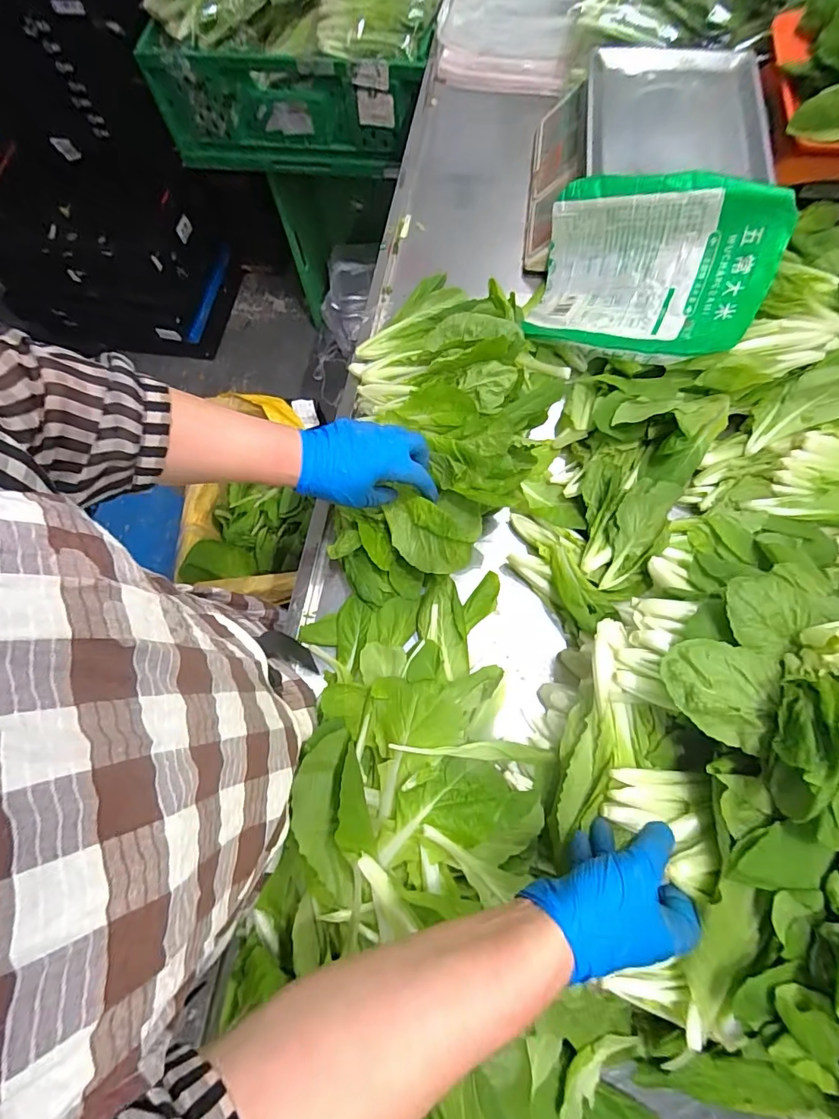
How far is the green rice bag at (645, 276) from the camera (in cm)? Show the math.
Edge pixels: (526, 334), (792, 192)
Actual span ~ 38.8 cm
Apparent span = sqrt((792 - 526)**2 + (334 - 192)**2) = 302 px
Focal length ~ 490 px
Distance from the camera = focal length * actual span / apparent span = 490 * 38.8 / 302 = 63.0 cm
